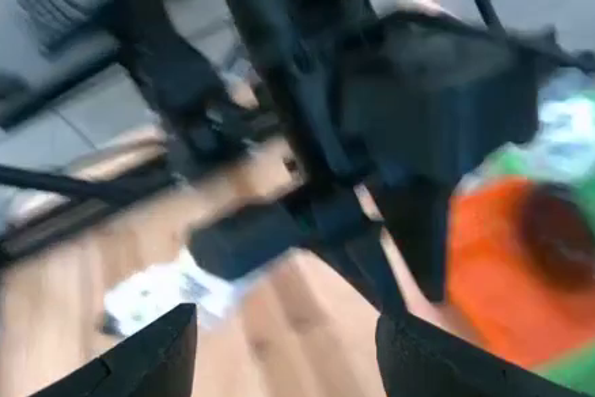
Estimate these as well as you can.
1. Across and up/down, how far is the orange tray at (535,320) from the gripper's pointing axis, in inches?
right 9.3 inches; down 5.3 inches
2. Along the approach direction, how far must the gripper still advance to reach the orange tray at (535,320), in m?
~0.231 metres
